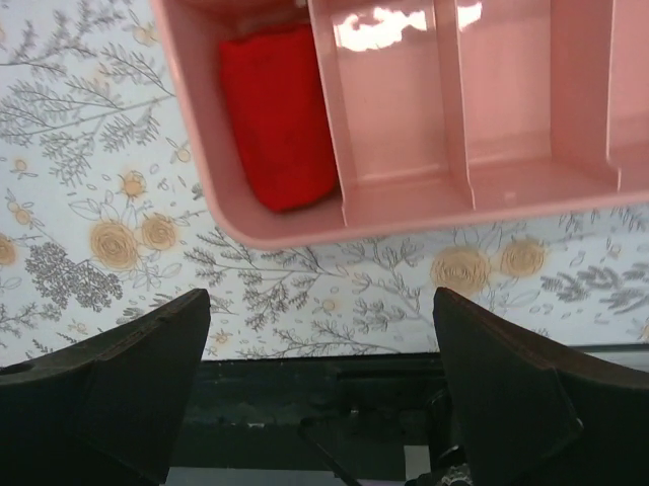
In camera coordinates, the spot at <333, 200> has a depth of 22.5 centimeters.
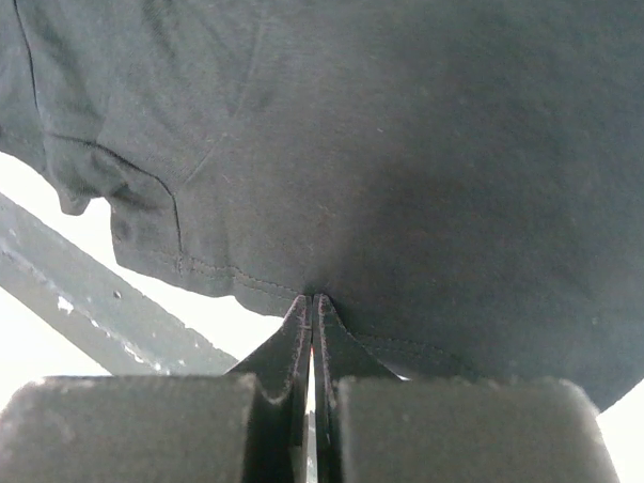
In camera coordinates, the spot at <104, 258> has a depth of 21.3 centimeters.
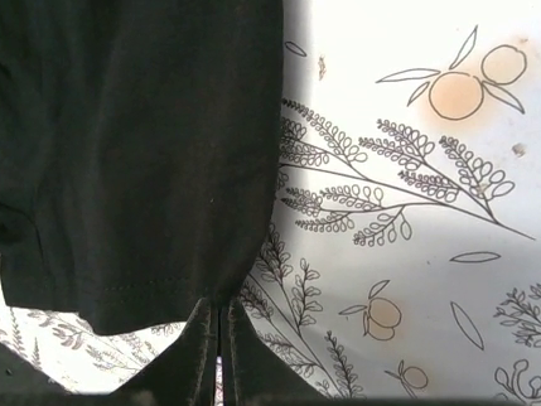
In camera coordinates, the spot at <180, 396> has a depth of 7.3 centimeters.
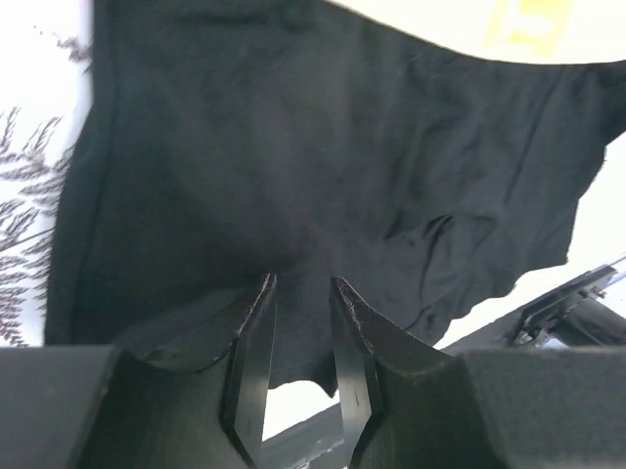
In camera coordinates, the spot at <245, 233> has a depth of 13.8 centimeters.
